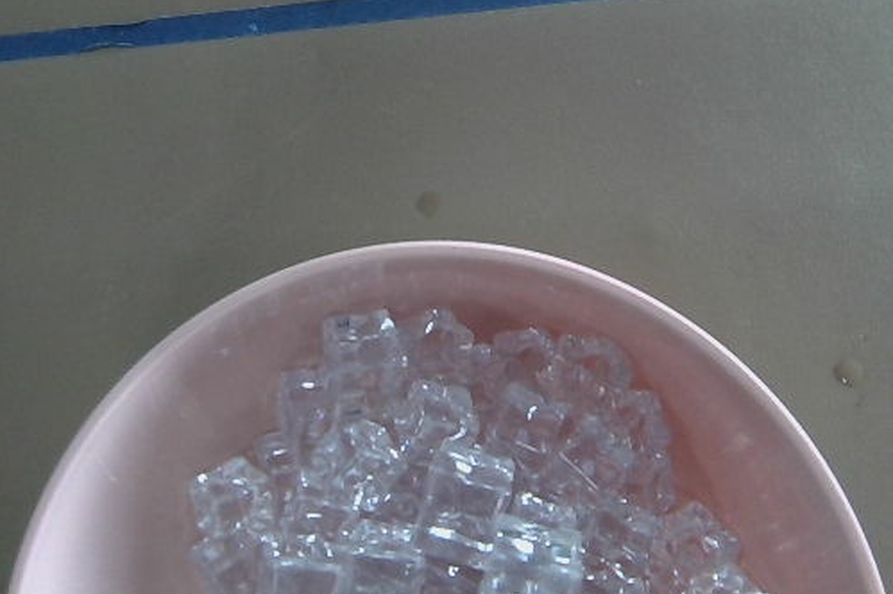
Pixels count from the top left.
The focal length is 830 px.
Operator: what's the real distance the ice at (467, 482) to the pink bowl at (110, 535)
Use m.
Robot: That's roughly 0.097m.
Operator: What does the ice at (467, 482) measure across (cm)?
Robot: Best guess: 2.2cm.
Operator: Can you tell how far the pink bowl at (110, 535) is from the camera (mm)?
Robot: The camera is 218mm from the pink bowl at (110, 535).
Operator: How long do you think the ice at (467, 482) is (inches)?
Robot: 1.3in, roughly.
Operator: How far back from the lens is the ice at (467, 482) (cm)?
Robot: It's roughly 23.9cm from the lens.
